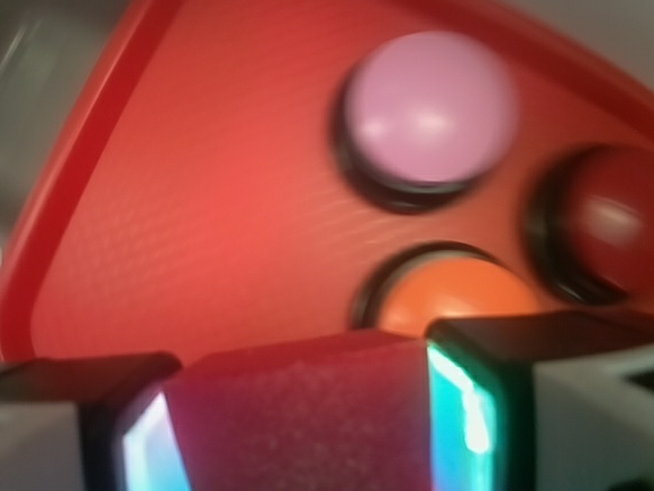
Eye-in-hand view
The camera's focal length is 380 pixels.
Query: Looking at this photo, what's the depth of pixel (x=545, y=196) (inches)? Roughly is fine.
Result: About 8 inches from the camera.
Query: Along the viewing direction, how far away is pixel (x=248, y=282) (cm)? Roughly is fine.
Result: 20 centimeters or so.
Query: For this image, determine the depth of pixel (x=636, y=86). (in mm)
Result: 204 millimeters from the camera.
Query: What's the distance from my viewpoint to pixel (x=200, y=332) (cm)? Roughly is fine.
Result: It's roughly 19 centimeters from the lens.
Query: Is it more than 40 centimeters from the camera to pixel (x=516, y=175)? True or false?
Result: false
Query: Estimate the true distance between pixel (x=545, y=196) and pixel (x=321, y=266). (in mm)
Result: 123 millimeters
